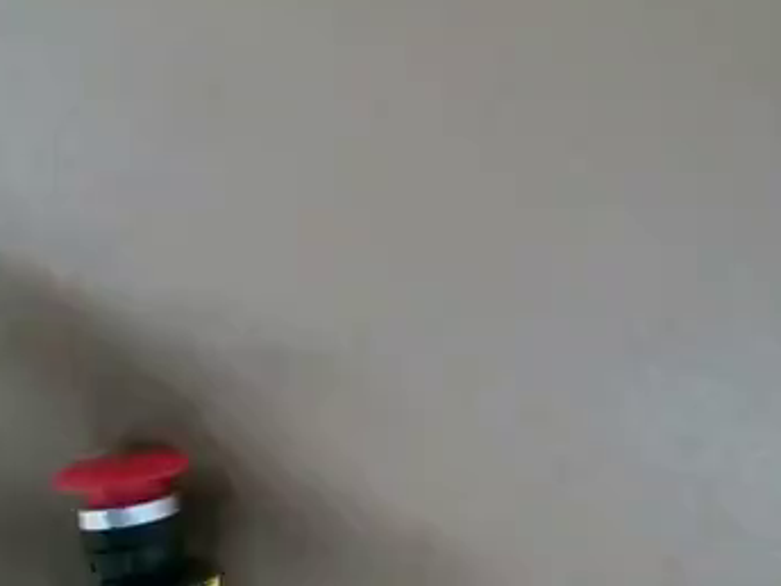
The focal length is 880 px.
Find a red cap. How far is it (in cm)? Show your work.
Pixel: (137, 478)
Opposite edges: (58, 490), (184, 472)
Span in the image = √((184 − 58)² + (490 − 472)²) = 127 px
Physical span ≈ 3.5 cm
Depth = focal length × physical span / span in the image = 880 × 3.5 / 127 = 24.3 cm
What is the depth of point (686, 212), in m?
0.27
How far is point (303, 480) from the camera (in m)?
0.27
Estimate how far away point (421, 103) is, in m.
0.27
